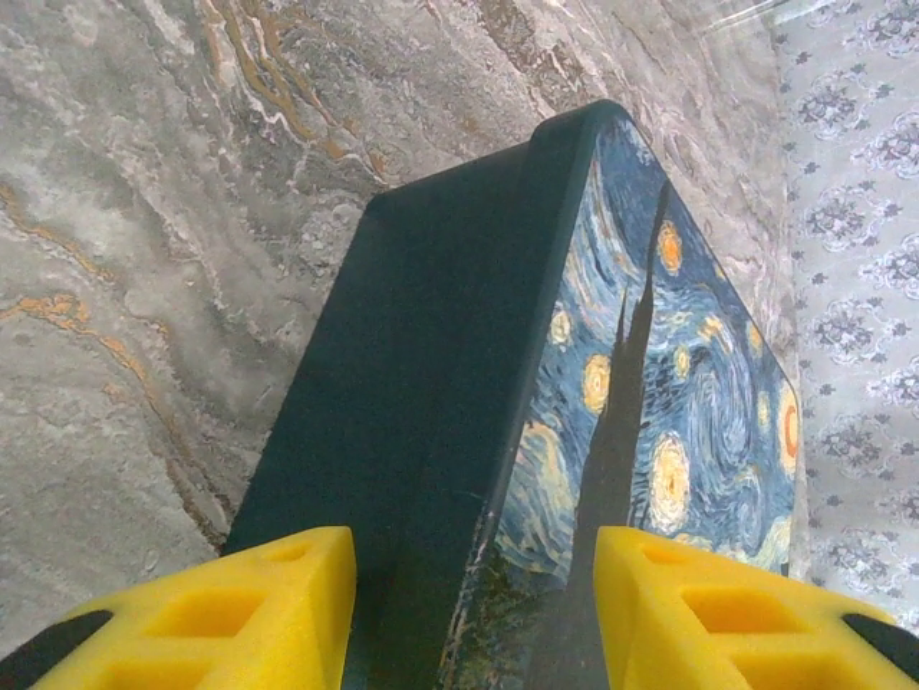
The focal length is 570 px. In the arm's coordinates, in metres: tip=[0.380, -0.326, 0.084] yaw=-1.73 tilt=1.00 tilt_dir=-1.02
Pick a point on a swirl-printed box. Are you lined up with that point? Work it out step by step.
Swirl-printed box: at (431, 388)
Spot straight below the gripper: (474, 558)
Error right in the image ≈ 0.004 m
Error up in the image ≈ 0.028 m
Image right, in the arm's axes = (cos(yaw), sin(yaw)) = (cos(-1.73), sin(-1.73)) = (-0.159, -0.987)
Image up, in the arm's axes = (-sin(yaw), cos(yaw)) = (0.987, -0.159)
Move = error right × image right + error up × image up = 0.004 × (-0.159, -0.987) + 0.028 × (0.987, -0.159) = (0.027, -0.008) m
New position = tip + move = (0.380, -0.326) + (0.027, -0.008) = (0.407, -0.334) m
Distance to move = √(0.027² + (-0.008)²) = 0.028 m
Lined up (within 0.02 m)? 0.028 ≥ 0.02, so no
